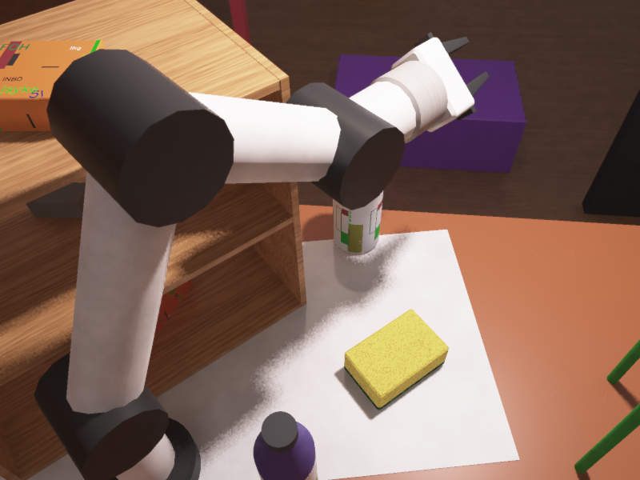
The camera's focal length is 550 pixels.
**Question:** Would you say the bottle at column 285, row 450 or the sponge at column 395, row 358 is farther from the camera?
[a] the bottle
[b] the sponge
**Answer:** [b] the sponge

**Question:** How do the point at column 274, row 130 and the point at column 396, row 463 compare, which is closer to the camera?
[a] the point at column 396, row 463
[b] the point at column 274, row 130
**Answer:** [b] the point at column 274, row 130

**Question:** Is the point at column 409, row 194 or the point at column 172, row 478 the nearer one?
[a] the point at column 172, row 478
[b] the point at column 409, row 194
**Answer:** [a] the point at column 172, row 478

